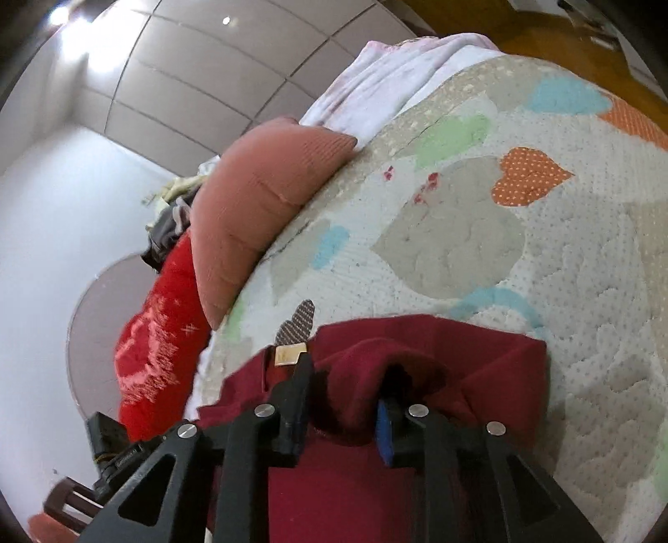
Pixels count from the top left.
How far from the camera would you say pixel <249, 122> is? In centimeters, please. That's 153 centimeters.
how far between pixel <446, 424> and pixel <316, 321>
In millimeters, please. Best guess: 194 millimeters.
